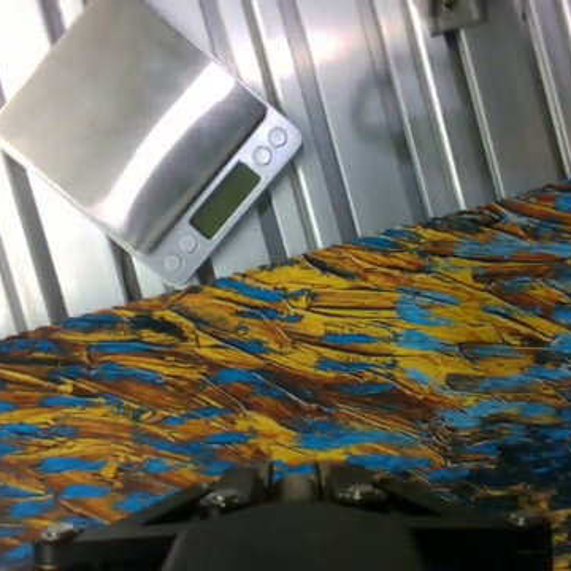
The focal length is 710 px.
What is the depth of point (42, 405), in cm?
37.5
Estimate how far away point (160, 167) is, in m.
0.358
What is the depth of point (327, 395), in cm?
38.0
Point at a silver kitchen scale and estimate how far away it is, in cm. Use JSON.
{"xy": [134, 121], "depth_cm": 35.6}
